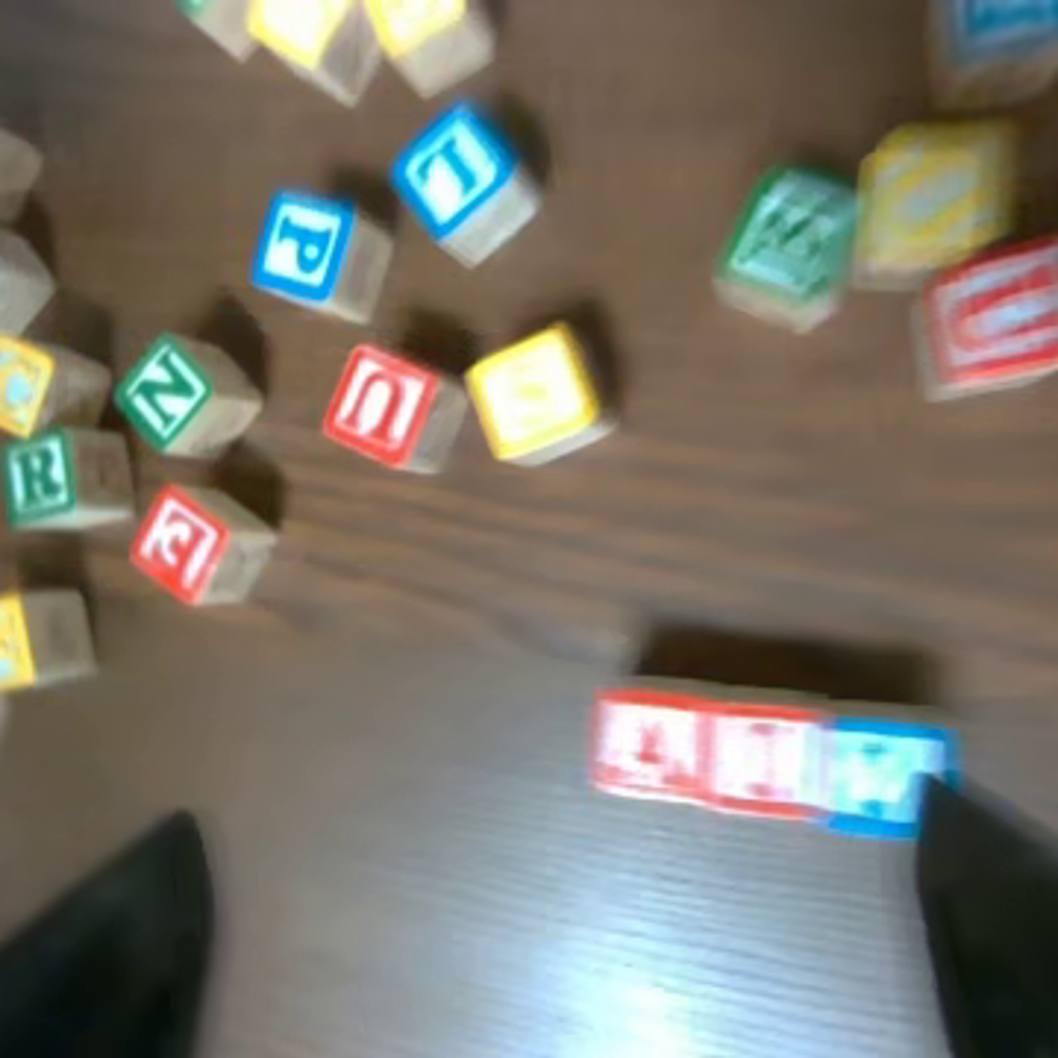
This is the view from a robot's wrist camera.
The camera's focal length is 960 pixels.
Prompt: What's the minimum gripper opening that fits around the block @ [401, 407]? Tell me briefly.
Response: The block @ [401, 407] is approximately 4.1 cm in width.

Prompt: Taking depth into account, what's the distance between the block @ [401, 407] and the blue-framed cube @ [883, 759]? Use a full sentence.
Response: Going straight from the block @ [401, 407] to the blue-framed cube @ [883, 759] covers 17.0 cm.

Prompt: Estimate the camera's range to the block @ [401, 407]. Tell me briefly.
Response: The camera depth at the block @ [401, 407] is 29.2 cm.

